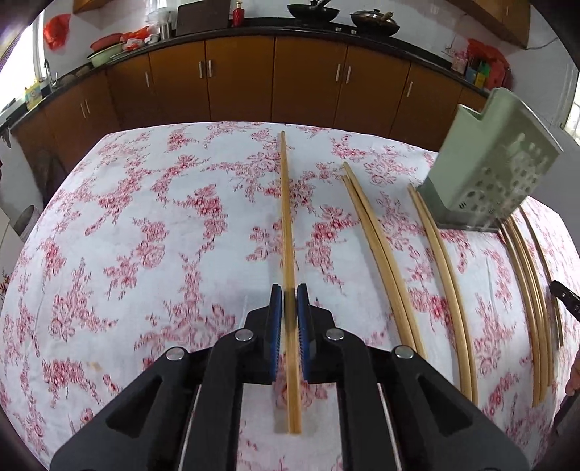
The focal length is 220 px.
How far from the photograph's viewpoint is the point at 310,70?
0.95 m

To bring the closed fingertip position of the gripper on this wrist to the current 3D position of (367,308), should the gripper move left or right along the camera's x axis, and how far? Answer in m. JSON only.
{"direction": "right", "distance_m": 0.049}

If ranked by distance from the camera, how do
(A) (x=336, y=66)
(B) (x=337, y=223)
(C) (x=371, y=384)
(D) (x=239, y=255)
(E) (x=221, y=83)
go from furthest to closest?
(E) (x=221, y=83)
(A) (x=336, y=66)
(B) (x=337, y=223)
(D) (x=239, y=255)
(C) (x=371, y=384)

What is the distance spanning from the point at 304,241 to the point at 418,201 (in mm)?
127

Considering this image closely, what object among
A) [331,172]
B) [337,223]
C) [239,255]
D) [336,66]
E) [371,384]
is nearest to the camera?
[371,384]

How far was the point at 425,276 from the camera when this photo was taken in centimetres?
14.5

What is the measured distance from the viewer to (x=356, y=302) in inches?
5.15

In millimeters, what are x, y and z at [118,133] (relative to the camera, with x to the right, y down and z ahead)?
(-271, -162, 250)

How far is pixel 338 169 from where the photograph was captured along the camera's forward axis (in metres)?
0.21

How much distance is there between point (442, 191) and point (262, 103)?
1242 mm

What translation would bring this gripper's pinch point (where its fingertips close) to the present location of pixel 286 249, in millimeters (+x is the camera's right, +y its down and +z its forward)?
(-2, -26, 12)

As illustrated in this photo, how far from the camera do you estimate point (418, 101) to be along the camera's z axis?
3.310ft

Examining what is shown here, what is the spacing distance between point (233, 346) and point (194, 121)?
1.49 meters

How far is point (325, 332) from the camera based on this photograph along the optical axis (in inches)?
3.11

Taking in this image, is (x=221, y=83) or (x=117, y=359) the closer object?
(x=117, y=359)

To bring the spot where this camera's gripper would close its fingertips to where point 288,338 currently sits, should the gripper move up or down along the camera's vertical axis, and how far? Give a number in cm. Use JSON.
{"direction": "down", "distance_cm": 2.1}

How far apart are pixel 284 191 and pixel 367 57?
47.65 inches

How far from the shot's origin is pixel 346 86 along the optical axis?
1.02 metres

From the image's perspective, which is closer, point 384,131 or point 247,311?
point 247,311

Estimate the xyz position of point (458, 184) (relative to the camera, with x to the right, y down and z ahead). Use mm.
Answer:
(141, -42, 143)

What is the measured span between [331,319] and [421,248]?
116 mm

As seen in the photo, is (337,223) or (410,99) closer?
(337,223)

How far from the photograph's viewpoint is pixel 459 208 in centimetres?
15.9

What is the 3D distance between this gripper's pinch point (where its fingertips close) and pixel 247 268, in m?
0.03

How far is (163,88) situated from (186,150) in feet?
4.23

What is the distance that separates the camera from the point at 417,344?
11.1cm

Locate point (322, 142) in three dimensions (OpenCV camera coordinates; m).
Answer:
(0.037, -0.102, 0.231)
